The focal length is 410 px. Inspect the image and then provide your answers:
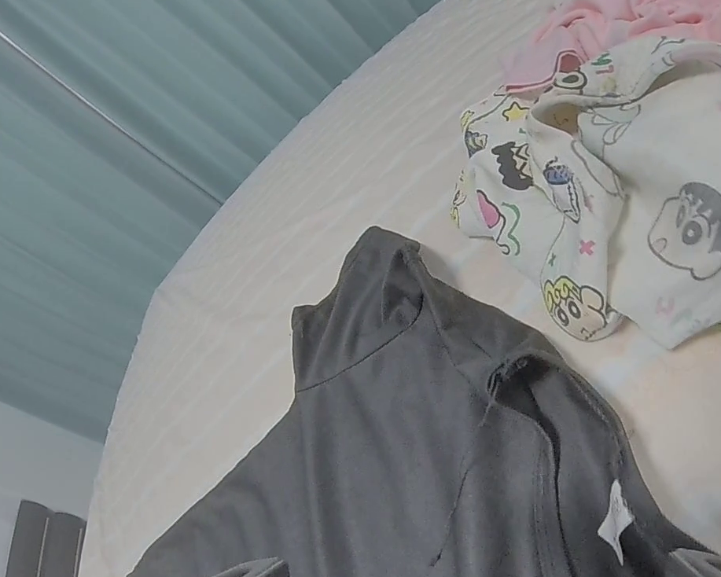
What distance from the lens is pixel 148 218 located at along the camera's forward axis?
5.299ft

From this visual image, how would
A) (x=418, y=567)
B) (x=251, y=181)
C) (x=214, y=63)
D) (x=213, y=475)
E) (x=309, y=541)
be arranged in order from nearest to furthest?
(x=418, y=567), (x=309, y=541), (x=213, y=475), (x=251, y=181), (x=214, y=63)

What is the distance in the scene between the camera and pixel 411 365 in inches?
10.46

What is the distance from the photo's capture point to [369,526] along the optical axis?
8.58 inches

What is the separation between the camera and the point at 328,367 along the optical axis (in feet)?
1.096

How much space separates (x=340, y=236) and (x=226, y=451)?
0.872ft

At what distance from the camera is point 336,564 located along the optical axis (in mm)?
215

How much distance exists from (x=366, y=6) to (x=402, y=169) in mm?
1193

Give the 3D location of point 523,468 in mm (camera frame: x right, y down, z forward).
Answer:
(75, 85, 169)

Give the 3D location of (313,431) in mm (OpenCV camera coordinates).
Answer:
(-38, 106, 300)

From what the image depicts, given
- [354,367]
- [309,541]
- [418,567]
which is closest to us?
[418,567]

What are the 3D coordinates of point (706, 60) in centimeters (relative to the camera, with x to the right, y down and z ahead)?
(14.2, -11.0, 12.9)

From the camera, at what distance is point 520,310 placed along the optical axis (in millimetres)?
232

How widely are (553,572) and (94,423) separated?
2.698 metres

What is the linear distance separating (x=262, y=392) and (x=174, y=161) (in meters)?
1.370

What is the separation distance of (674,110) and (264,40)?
1.491m

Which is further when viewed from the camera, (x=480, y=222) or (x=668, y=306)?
(x=480, y=222)

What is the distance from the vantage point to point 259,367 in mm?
447

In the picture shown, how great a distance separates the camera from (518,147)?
0.265m

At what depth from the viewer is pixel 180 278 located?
1.167 metres

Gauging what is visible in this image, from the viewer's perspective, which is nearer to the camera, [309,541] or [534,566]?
[534,566]

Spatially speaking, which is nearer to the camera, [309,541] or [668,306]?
[668,306]

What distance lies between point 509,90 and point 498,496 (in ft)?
0.995
